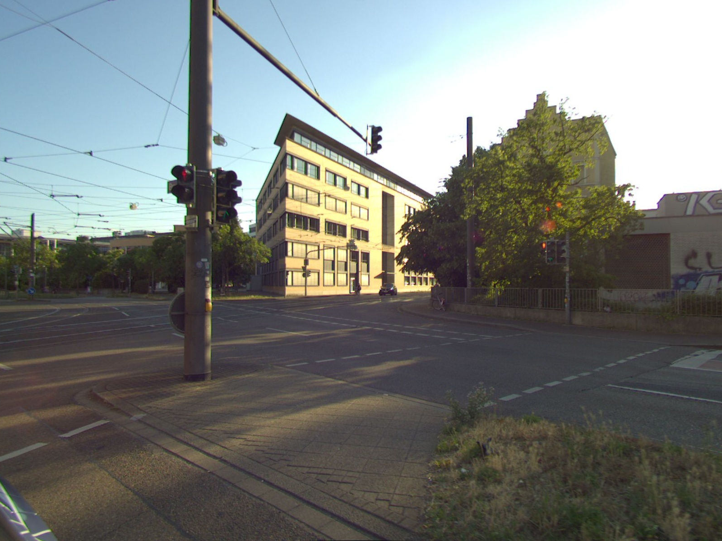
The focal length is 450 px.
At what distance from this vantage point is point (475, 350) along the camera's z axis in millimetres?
11278

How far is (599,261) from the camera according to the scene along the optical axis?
25.2m

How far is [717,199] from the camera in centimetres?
2421

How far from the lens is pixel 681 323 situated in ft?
48.7

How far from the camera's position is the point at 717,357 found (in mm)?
10017

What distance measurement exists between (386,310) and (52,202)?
65.2 ft

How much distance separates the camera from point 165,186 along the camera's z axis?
24.0 feet

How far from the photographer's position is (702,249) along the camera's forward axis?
23.1 meters

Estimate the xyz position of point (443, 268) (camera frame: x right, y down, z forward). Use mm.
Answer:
(5039, -141, 27464)

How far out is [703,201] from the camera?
24523 mm

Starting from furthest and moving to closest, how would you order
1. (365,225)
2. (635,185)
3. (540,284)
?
(365,225), (540,284), (635,185)

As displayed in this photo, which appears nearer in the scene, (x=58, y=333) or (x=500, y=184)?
(x=58, y=333)

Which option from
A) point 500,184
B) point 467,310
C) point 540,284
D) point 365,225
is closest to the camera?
point 540,284

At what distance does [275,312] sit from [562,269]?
16.8m

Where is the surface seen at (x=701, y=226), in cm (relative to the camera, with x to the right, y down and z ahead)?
(1764, -221, 2320)

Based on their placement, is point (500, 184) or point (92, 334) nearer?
point (92, 334)

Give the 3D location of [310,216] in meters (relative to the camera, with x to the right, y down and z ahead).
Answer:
(-6.65, -7.01, 59.44)

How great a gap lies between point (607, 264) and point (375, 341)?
706 inches

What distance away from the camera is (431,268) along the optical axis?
96.8ft

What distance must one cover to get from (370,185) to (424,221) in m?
48.4

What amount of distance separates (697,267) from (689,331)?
11.1m

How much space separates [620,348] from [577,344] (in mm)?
1238

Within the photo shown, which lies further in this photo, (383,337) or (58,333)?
(58,333)
